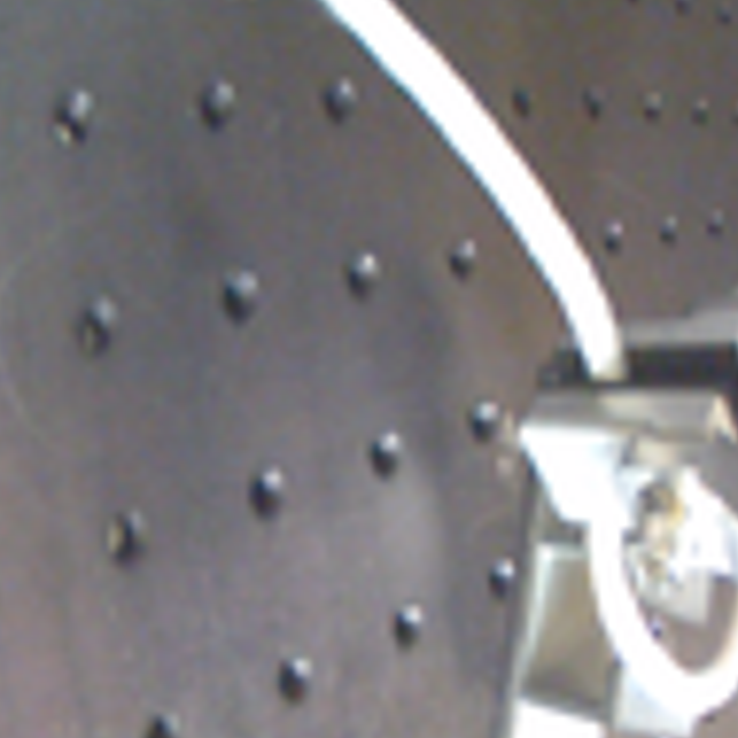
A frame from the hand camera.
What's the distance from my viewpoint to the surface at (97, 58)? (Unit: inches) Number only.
4.9
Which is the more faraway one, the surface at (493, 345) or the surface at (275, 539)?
surface at (493, 345)
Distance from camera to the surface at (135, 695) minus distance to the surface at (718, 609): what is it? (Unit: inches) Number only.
-3.7
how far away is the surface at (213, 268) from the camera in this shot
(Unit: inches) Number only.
5.3
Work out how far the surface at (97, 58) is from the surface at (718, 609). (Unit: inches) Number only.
7.5
